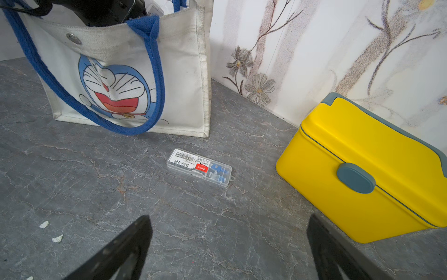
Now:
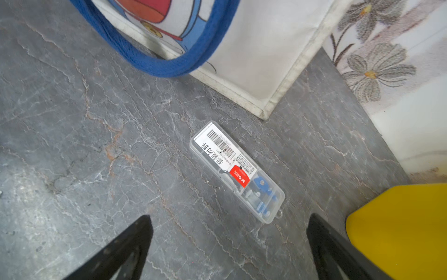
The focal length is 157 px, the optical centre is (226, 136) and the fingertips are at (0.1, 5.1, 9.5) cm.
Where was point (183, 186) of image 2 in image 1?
[171, 189]
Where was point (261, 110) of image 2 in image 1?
[203, 133]
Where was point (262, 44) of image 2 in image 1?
[183, 101]
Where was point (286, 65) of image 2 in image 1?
[200, 105]
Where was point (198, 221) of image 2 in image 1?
[187, 202]
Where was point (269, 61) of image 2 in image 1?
[190, 106]
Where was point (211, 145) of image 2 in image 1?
[179, 159]
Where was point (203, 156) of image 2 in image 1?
[177, 166]
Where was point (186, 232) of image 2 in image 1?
[182, 211]
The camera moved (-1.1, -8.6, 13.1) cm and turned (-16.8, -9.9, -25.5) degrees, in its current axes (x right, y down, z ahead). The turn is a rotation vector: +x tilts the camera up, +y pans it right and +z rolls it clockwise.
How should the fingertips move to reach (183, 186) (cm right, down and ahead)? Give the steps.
In image 1: (171, 189)
Lens distortion: small
With the camera's turn undone = (171, 189) rotated by (16.8, 9.9, 25.5) degrees = (194, 121)
Shift in y = 121 - 186 = -65 px
Pixels from centre = 121 - 136 = -15 px
Depth = (focal length · move down - pixels from centre · move ahead) / shift = (157 · (-8.6) - (-15) · 13.1) / (-65) = (-1350.2 - (-196.5)) / (-65) = -1153.7 / (-65) = 17.7 cm
Right of the camera ≈ -4.9 cm
Down from the camera ≈ 5.3 cm
Offset = (right, down, depth) - fingertips = (-4.9, 5.3, 17.7) - (0.1, 5.1, 9.5) = (-5.0, 0.2, 8.2) cm
Would closing now pinch that exact spot? no
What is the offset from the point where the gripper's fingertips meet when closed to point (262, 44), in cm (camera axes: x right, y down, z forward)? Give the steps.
In image 1: (183, 101)
Lens distortion: small, but non-square pixels can throw off triangulation
Depth by eye ≈ 14.0 cm
Right of the camera ≈ 3.2 cm
Down from the camera ≈ -7.6 cm
Offset = (right, down, depth) - fingertips = (3.2, -7.6, 14.0) - (0.1, 5.1, 9.5) = (3.1, -12.7, 4.5) cm
Would closing now pinch that exact spot? no
